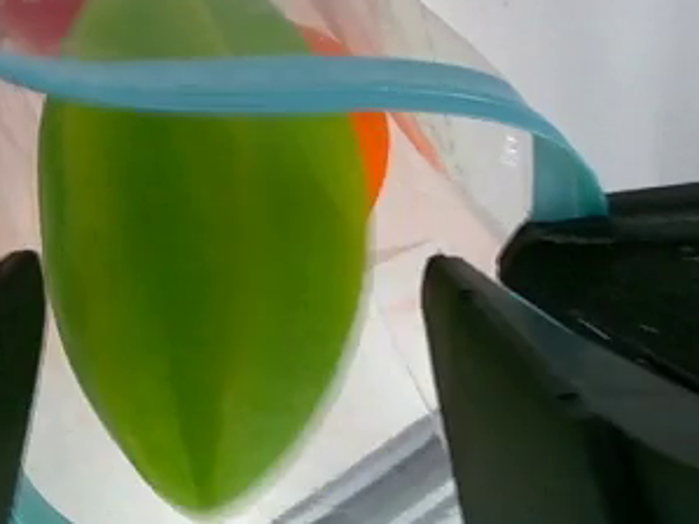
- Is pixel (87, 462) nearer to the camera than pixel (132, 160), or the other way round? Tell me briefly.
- That's pixel (132, 160).
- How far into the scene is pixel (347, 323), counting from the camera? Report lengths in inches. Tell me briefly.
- Somewhere near 6.1 inches.
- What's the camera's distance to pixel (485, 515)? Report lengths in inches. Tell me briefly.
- 4.8 inches.
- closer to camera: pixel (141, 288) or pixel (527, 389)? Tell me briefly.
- Pixel (527, 389), it seems.
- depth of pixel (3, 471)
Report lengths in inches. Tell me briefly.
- 4.8 inches from the camera.
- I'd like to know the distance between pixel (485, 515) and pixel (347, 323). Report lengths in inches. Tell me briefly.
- roughly 1.7 inches
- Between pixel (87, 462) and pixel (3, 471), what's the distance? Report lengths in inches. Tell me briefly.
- It comes to 9.5 inches.
